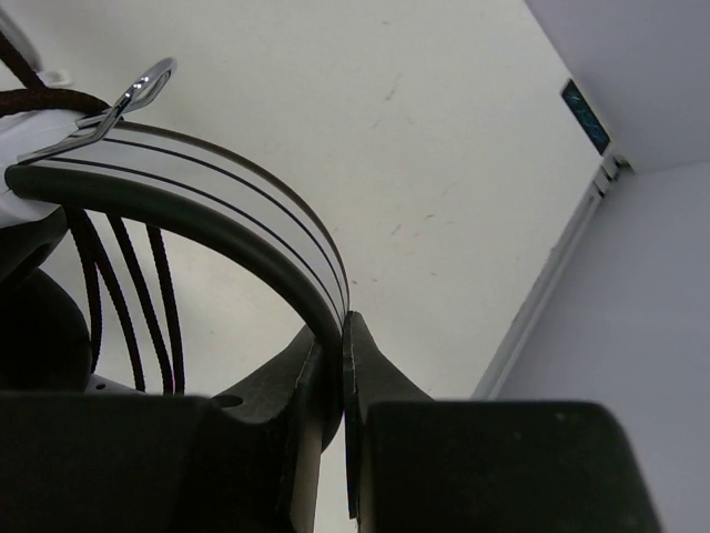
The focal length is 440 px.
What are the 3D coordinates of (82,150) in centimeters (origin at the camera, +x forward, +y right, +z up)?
(9.6, -6.1, 2.7)

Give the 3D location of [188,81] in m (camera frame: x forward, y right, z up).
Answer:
(0.343, -0.133, 0.152)

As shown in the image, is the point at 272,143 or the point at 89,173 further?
the point at 272,143

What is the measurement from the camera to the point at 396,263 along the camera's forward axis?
433 mm

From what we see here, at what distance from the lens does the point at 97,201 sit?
8.7cm

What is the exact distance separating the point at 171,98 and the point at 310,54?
0.13m

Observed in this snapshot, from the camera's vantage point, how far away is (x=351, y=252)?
0.41 meters

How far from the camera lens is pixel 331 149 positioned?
40.0cm

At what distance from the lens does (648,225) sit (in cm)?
54.1

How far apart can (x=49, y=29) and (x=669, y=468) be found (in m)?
0.59

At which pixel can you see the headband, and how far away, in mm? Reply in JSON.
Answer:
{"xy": [222, 204], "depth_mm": 98}

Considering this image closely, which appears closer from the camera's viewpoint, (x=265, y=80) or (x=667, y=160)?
(x=265, y=80)

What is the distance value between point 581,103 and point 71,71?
0.56 metres

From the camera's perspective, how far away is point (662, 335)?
44.1cm

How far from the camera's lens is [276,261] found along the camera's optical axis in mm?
100

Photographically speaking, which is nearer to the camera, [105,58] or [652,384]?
[105,58]

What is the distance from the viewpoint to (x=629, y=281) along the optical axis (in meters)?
0.51

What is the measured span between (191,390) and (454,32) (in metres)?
0.44
